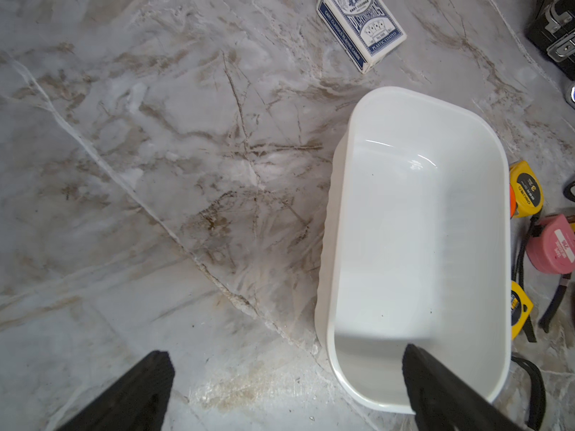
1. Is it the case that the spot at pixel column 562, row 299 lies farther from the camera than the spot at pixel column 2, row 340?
Yes
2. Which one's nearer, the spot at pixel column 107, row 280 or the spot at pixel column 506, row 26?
The spot at pixel column 107, row 280
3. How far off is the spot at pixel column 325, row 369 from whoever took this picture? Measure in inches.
8.9 inches
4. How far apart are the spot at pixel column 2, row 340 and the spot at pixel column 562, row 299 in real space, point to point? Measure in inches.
22.4 inches
